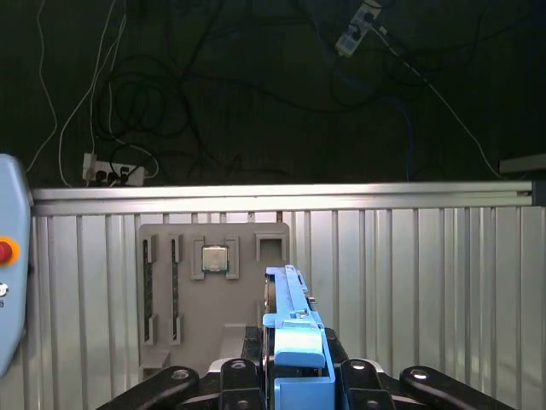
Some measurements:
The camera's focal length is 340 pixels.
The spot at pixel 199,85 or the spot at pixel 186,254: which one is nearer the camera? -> spot at pixel 186,254
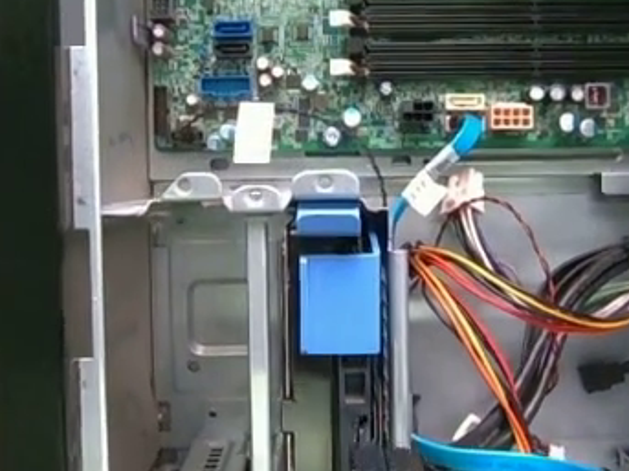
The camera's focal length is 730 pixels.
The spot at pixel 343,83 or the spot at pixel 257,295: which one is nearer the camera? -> spot at pixel 257,295
